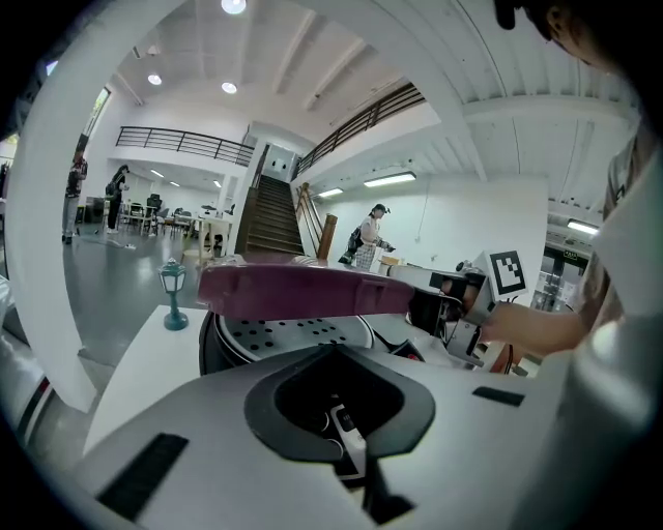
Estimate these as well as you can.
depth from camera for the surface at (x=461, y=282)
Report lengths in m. Close to 0.164 meters.
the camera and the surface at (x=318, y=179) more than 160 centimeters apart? Yes
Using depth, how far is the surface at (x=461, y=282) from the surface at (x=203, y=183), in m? I'd say 8.083 meters.
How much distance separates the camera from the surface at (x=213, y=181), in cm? About 504.5 centimeters from the camera.
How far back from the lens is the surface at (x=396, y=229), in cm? I'd estimate 296.4 centimeters.
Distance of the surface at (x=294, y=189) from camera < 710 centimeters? Yes
